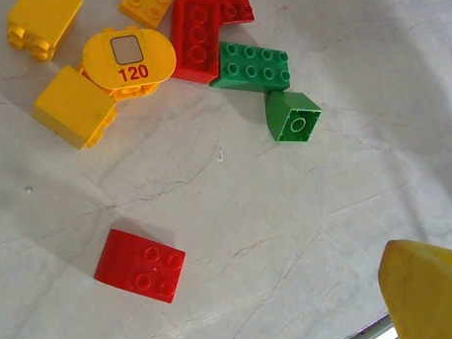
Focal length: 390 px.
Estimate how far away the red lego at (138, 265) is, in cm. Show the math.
Physical size ≈ 5.0 cm
Edge pixels: (101, 253), (178, 279)
Size in pixels = sqrt((178 - 101)^2 + (279 - 253)^2) = 81 px
Depth = focal length * physical size / size in pixels = 390 * 5.0 / 81 = 24.1 cm
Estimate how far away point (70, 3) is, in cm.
24.2
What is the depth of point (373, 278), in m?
0.323
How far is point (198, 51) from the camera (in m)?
0.284
